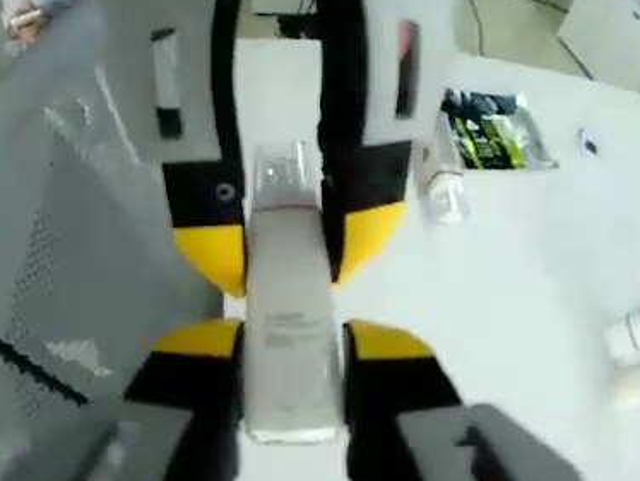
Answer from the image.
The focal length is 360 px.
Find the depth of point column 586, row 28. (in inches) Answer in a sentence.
Point column 586, row 28 lies at roughly 75.5 inches from the camera.

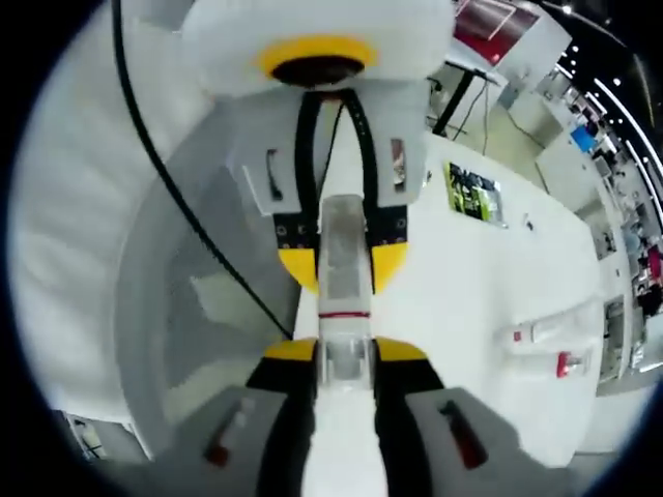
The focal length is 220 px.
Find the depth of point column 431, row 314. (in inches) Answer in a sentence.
Point column 431, row 314 lies at roughly 10.6 inches from the camera.

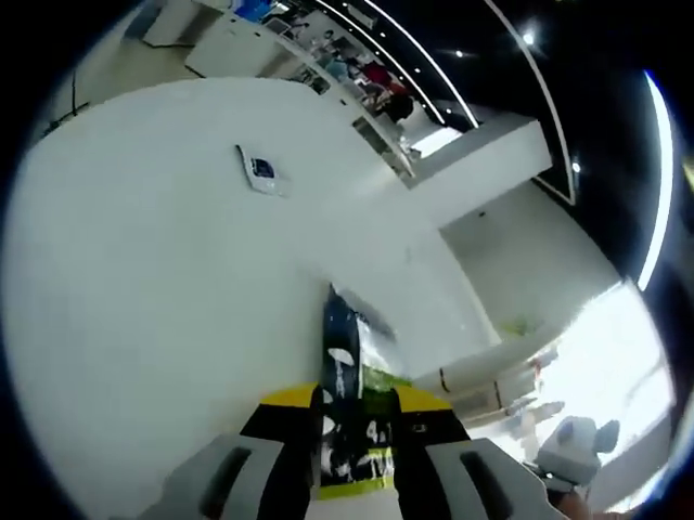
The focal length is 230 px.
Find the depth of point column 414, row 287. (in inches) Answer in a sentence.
Point column 414, row 287 lies at roughly 13.9 inches from the camera.

